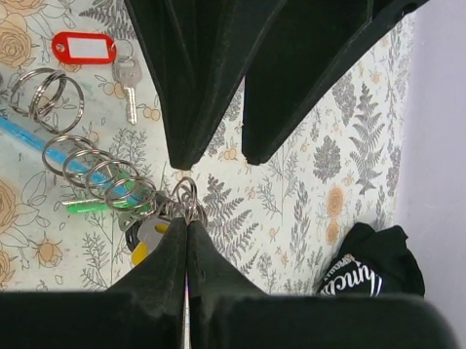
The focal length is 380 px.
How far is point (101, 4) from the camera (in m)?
0.279
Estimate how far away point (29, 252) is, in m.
0.262
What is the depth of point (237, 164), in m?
0.379
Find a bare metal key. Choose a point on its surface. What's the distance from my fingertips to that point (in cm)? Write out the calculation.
Where the fingertips would meet: pixel (187, 227), depth ≈ 14.9 cm
Bare metal key: pixel (126, 70), depth ≈ 29.5 cm
Ahead = object depth - fingertip depth = 29.5 - 14.9 = 14.6 cm
Right of the fingertips ≈ -4.8 cm
Down from the fingertips ≈ -10.3 cm
Distance = √(ahead² + right² + down²) = √(14.6² + (-4.8)² + (-10.3)²) = 18.5 cm
